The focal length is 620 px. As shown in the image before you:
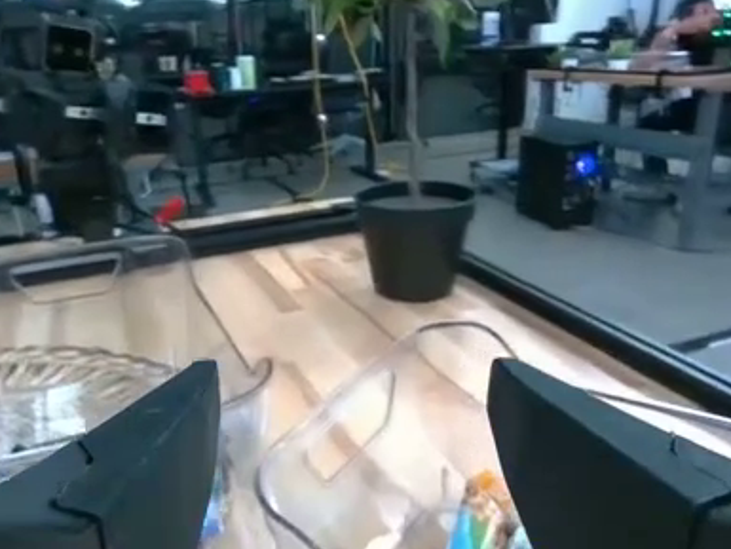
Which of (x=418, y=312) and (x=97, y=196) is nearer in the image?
(x=418, y=312)

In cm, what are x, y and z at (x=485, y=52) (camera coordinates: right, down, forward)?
(80.6, -152.0, 435.1)

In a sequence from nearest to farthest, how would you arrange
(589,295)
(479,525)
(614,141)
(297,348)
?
1. (479,525)
2. (297,348)
3. (589,295)
4. (614,141)

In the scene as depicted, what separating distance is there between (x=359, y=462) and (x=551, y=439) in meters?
0.314

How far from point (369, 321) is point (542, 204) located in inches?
131.34

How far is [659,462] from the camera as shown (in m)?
0.071

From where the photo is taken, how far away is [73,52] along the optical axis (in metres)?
0.534

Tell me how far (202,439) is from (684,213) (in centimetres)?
357.3

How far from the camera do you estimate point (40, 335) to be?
55.6 centimetres

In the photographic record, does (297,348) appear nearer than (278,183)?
Yes

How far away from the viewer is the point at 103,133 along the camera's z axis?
0.552m

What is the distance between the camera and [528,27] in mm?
4182

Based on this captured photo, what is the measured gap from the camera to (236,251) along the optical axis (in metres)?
0.774

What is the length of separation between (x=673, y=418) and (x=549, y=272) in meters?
2.644

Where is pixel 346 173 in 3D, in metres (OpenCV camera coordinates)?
(-0.169, -0.828, 5.143)

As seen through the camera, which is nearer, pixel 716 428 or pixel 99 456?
pixel 99 456

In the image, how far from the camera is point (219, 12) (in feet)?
14.619

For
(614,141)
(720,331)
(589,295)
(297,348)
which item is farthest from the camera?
(614,141)

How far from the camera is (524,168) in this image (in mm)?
3801

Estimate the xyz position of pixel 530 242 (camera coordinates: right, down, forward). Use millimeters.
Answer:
(875, -172, 3418)

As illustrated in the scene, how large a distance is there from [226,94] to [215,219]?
3661 millimetres

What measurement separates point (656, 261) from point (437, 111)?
2.930 m

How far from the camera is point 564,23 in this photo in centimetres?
417.6
